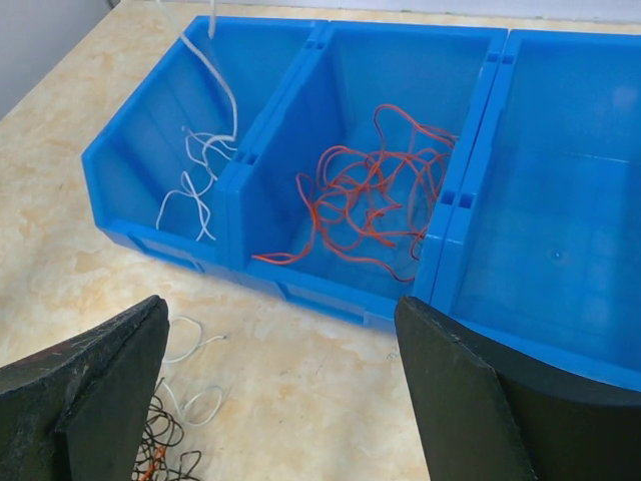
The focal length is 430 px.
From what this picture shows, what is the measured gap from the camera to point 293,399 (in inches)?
13.05

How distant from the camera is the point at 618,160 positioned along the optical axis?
1.278 feet

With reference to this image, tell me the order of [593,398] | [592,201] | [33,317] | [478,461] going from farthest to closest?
[33,317]
[592,201]
[478,461]
[593,398]

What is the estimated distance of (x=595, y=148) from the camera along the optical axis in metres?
0.39

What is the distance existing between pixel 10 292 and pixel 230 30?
1.178ft

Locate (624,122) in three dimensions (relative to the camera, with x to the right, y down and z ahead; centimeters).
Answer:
(24.3, -9.4, 36.0)

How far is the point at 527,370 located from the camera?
0.276 feet

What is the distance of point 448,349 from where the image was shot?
103mm

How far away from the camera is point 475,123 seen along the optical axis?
0.30m

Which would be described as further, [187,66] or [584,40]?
[187,66]

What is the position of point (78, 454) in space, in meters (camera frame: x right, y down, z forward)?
(-0.048, 0.042, 0.082)

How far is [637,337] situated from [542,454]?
312mm

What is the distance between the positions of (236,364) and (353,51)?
295mm

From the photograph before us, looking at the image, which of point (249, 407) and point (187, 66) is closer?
point (249, 407)

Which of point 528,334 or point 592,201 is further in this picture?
point 592,201

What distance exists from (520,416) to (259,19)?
17.11 inches

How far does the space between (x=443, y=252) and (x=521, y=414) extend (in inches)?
7.54

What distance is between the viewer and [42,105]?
0.62 m

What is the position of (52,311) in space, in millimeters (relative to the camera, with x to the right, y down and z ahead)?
(-269, 71, 415)

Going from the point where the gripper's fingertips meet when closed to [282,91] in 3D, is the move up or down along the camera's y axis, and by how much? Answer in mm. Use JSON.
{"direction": "up", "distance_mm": 143}

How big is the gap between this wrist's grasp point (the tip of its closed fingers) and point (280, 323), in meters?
0.23

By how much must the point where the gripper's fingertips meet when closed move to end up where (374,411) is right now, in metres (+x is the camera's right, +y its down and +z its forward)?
(0.052, 0.103, 0.169)

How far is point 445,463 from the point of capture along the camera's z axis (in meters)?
0.11

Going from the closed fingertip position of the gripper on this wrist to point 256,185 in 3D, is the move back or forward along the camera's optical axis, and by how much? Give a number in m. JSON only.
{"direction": "forward", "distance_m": 0.175}

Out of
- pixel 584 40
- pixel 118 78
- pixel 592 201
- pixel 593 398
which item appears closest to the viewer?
pixel 593 398

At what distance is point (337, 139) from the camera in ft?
1.45

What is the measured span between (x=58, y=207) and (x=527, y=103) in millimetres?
505
